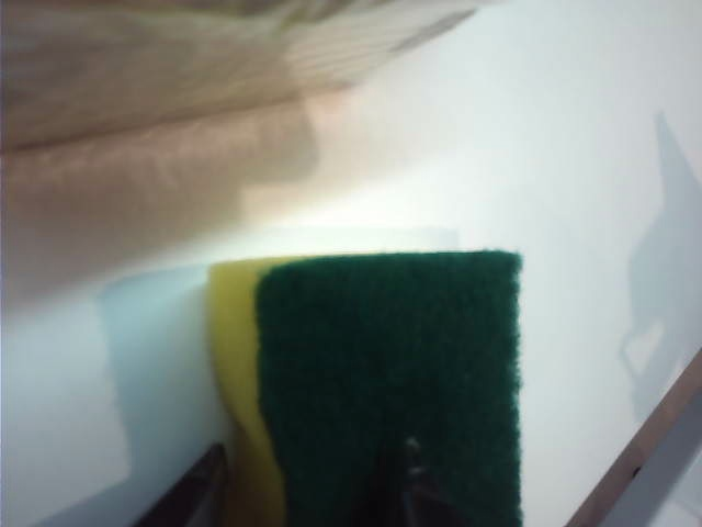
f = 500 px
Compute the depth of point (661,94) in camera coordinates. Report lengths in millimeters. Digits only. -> 235
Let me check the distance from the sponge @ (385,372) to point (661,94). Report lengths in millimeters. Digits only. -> 223
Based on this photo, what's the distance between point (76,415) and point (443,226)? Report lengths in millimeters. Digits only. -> 102
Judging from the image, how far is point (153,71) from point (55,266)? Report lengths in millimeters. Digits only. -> 41
